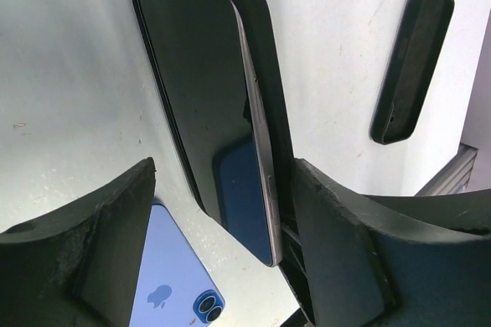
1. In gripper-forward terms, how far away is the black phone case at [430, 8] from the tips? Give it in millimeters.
199
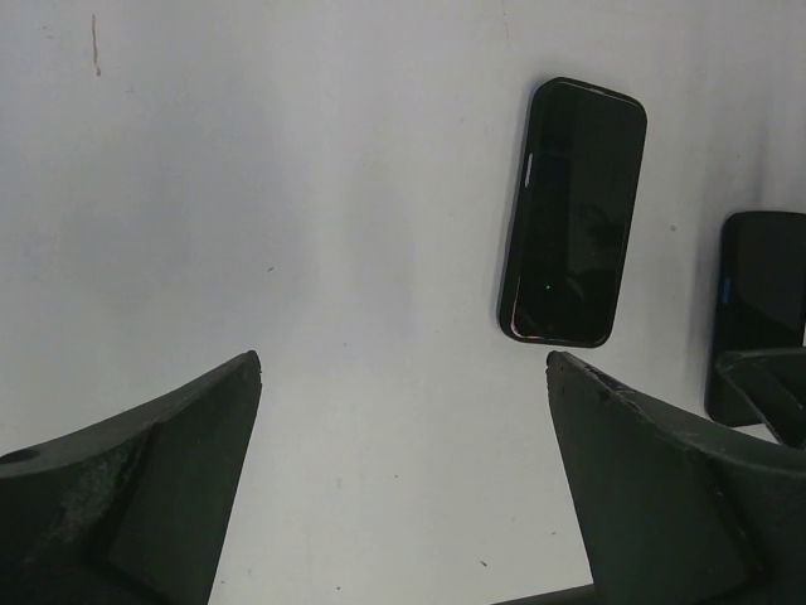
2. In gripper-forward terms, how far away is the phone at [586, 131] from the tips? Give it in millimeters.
177
